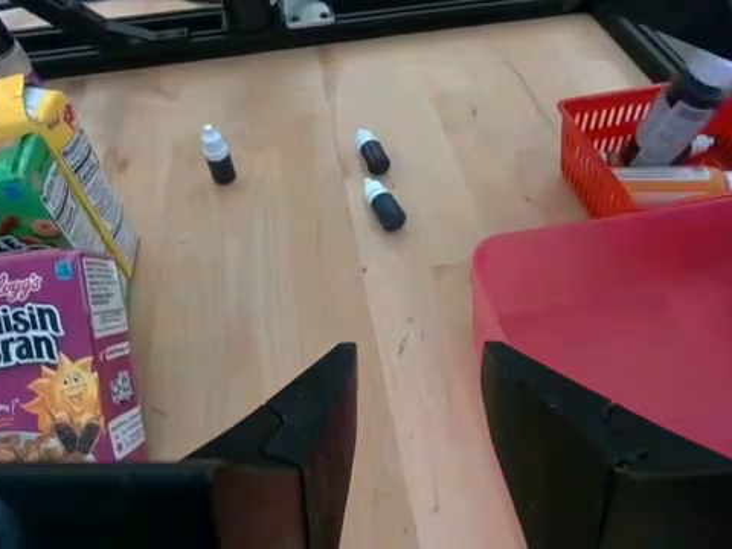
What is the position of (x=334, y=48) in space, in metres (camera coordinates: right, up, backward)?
(-0.033, 0.236, -0.514)

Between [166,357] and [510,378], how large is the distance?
26.6cm

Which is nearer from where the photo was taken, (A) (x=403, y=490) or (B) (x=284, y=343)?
(A) (x=403, y=490)

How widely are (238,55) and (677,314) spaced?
0.464 meters

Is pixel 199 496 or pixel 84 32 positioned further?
pixel 84 32

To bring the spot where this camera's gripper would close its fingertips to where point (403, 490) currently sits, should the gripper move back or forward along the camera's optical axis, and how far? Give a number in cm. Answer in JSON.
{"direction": "forward", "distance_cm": 14.4}

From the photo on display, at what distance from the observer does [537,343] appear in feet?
0.980

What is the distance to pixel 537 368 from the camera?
0.292 feet

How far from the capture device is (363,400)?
283 mm

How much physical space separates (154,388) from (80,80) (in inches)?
14.76

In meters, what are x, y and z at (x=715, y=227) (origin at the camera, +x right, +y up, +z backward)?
(0.215, 0.029, -0.299)

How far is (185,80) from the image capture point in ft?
1.609

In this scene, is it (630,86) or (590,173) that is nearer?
(590,173)

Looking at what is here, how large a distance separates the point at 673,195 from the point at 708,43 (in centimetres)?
10.2

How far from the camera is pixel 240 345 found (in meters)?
0.308

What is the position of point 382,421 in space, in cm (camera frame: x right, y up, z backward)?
(0.9, -8.2, -27.5)

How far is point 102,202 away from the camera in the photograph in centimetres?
30.7

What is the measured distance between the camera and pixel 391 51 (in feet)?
1.663

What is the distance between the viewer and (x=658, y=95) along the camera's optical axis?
35.8 centimetres

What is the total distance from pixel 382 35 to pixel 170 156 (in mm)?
260

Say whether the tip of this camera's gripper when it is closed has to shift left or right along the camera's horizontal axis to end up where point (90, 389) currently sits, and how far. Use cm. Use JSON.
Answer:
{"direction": "left", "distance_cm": 13.7}

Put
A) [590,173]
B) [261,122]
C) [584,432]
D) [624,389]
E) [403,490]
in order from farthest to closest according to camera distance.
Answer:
[261,122] → [590,173] → [624,389] → [403,490] → [584,432]

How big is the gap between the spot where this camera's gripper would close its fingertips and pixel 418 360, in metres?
0.191

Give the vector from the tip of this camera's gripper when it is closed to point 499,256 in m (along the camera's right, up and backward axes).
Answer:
(0.063, 0.029, -0.164)

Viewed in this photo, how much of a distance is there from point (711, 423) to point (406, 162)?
0.271m

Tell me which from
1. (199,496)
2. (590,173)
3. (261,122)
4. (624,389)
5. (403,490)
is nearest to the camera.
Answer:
(199,496)

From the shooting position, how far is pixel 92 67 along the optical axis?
0.500 metres
